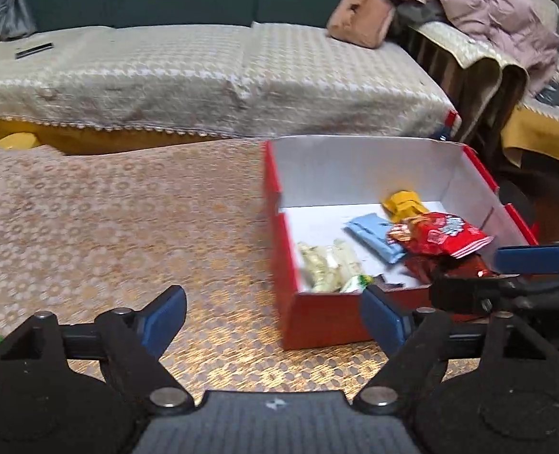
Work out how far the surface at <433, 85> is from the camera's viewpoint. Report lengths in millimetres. Approximately 1031 millimetres
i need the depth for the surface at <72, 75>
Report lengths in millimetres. Approximately 912 millimetres
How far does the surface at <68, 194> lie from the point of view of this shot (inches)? Approximately 18.3 inches
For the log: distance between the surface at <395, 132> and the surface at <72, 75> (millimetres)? Approximately 1042 millimetres
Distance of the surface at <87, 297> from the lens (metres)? Approximately 0.360 metres
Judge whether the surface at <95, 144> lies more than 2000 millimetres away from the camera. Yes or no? No
